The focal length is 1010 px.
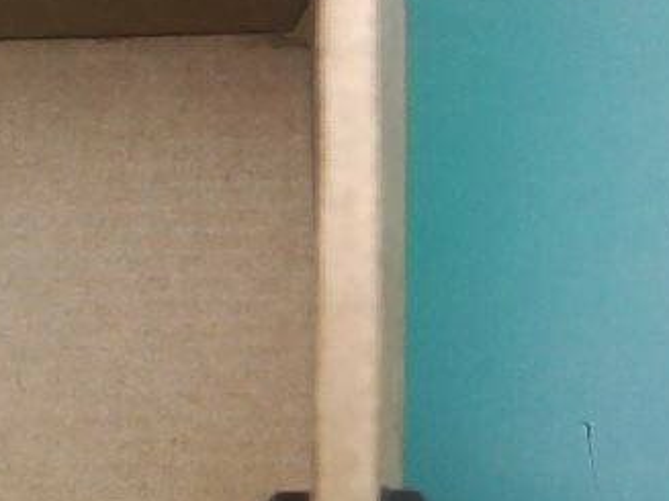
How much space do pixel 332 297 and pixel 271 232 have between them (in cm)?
8.5

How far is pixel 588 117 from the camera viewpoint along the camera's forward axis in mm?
421

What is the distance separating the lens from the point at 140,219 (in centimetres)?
16.6

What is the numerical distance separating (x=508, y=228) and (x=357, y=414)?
330mm

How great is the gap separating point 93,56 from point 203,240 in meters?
0.036

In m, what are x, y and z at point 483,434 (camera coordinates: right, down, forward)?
(0.054, 0.067, 0.363)

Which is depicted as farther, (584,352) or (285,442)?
(584,352)

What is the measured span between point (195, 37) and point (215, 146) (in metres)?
0.018

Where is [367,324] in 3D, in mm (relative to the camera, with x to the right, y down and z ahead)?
(3, 6, 82)

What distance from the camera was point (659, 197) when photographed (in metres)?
0.393

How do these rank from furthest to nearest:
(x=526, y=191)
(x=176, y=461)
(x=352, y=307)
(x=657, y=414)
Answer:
(x=526, y=191), (x=657, y=414), (x=176, y=461), (x=352, y=307)

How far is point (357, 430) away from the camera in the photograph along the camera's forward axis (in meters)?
0.082

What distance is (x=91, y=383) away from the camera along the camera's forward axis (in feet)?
0.538

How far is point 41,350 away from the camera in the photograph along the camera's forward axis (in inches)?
6.50

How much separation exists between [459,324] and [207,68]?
0.780 feet

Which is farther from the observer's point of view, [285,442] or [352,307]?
[285,442]

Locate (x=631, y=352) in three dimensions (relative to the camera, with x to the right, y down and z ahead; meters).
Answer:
(0.107, 0.037, 0.364)

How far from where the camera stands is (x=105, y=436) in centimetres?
16.3

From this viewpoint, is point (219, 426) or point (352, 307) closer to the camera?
point (352, 307)

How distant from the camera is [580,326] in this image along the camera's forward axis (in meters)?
0.374

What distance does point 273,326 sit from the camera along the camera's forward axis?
0.164 meters

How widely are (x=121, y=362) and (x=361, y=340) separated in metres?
0.091

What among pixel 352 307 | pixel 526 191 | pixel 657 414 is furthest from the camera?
pixel 526 191
